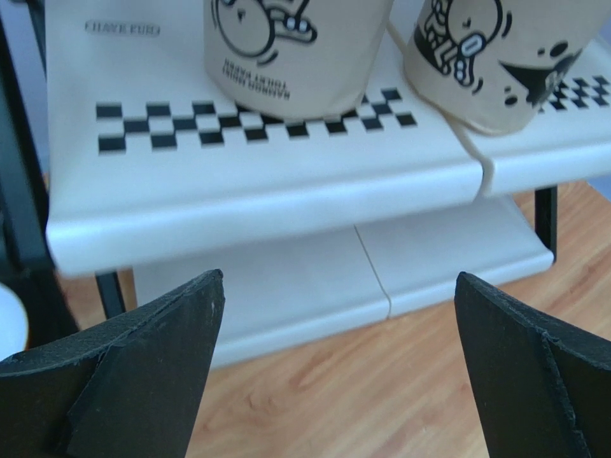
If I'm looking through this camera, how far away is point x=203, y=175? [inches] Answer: 8.1 in
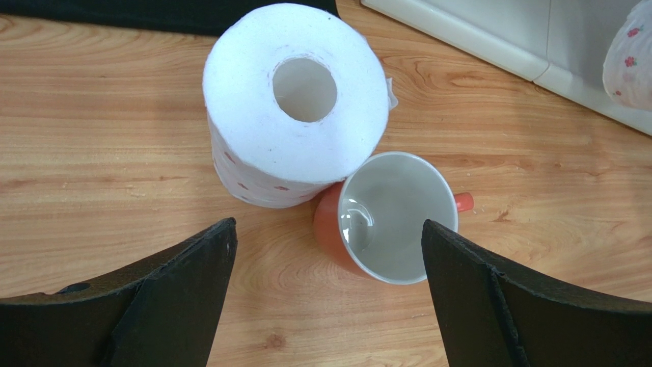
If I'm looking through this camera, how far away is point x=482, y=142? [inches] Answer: 14.3 in
